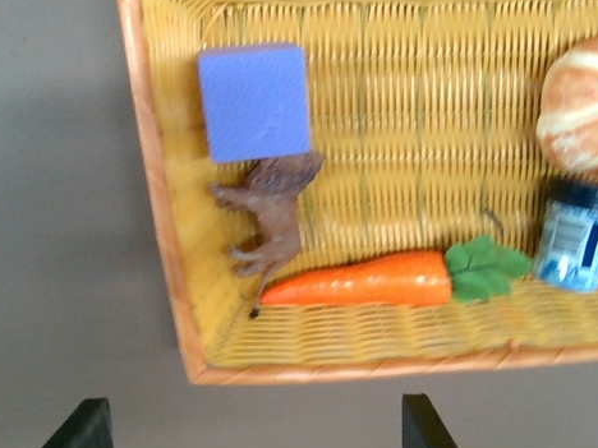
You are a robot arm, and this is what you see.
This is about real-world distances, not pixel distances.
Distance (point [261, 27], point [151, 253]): 18.5 cm
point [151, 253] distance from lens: 38.0 cm
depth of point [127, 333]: 40.0 cm
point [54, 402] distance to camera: 41.7 cm
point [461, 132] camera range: 36.4 cm
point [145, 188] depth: 36.3 cm
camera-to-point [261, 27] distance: 32.8 cm
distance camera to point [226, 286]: 37.2 cm
